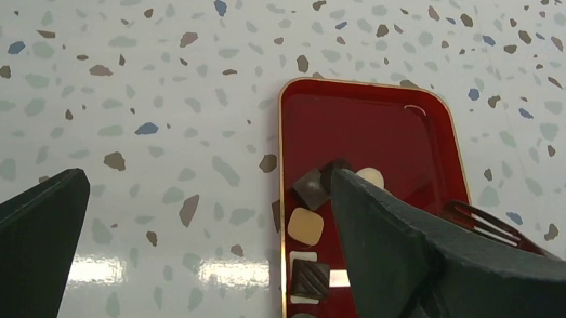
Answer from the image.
Prompt: Suppose the red tray at (395, 131) gets nudged to the left in the picture; would it end up more centred?
Response: yes

Prompt: Would the test x < width / 2 evaluate to true for the red tray at (395, 131)?
Response: no

